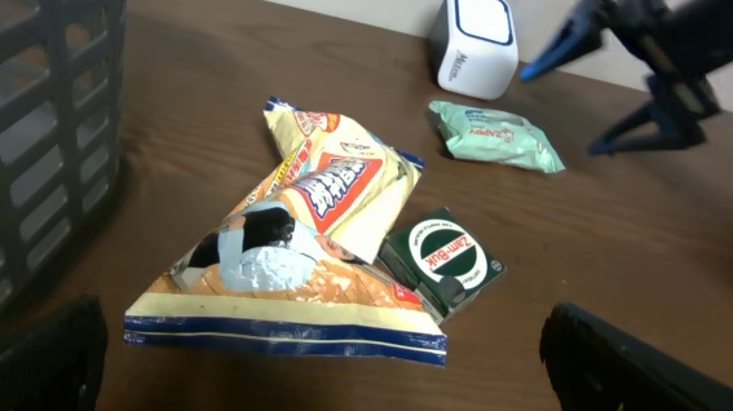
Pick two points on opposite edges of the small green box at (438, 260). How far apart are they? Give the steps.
True span ~ 6.1 cm
Opposite edges: (408, 227), (473, 297)
Span in pixels = sqrt((473 - 408)**2 + (297 - 227)**2) = 96 px
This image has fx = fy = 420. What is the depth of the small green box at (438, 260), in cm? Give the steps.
Depth = focal length * true span / span in pixels = 420 * 6.1 / 96 = 26.7 cm
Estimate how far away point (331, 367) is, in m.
0.232
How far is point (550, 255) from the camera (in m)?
0.343
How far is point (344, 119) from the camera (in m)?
0.291
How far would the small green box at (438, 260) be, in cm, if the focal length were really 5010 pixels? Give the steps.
Depth = focal length * true span / span in pixels = 5010 * 6.1 / 96 = 318.3 cm
